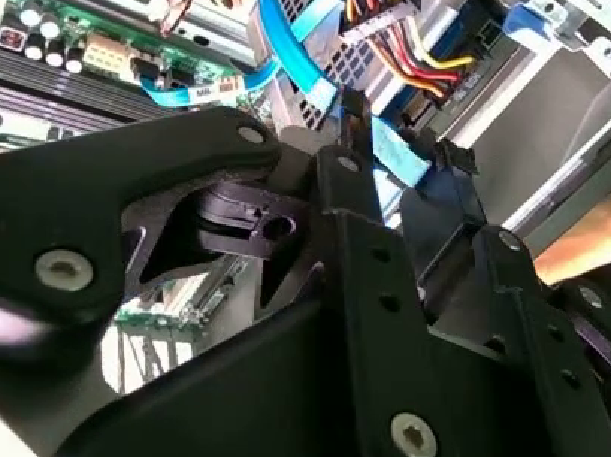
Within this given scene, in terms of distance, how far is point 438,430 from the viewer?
67 millimetres

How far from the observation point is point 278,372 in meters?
0.074

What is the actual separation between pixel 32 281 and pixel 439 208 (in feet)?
0.309

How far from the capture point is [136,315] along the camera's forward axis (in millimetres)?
488

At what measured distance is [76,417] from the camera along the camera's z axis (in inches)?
2.64

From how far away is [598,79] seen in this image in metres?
0.230

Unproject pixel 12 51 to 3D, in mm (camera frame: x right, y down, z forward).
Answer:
(-142, -87, 296)

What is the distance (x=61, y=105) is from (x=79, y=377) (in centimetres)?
28.3

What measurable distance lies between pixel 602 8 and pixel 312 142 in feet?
0.373

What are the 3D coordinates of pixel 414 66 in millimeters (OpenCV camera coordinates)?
(34, -51, 180)

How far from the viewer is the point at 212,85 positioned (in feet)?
0.939

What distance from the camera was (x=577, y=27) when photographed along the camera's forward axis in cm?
19.0

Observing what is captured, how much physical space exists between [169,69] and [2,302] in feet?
0.925

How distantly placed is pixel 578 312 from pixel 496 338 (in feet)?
0.073

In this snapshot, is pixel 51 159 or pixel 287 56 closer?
pixel 51 159

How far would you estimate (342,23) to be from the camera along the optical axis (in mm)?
164

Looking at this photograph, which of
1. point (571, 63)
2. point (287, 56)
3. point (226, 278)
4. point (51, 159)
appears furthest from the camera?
point (226, 278)

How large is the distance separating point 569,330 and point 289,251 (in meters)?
0.051

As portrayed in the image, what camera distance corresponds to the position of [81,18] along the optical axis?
297 millimetres

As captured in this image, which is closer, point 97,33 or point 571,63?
point 571,63

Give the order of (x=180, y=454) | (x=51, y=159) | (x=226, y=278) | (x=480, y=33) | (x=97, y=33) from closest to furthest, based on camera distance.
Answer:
1. (x=180, y=454)
2. (x=51, y=159)
3. (x=480, y=33)
4. (x=97, y=33)
5. (x=226, y=278)

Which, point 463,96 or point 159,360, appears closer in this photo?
point 463,96

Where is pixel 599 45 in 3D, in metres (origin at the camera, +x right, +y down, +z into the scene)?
(0.103, -0.064, 0.194)
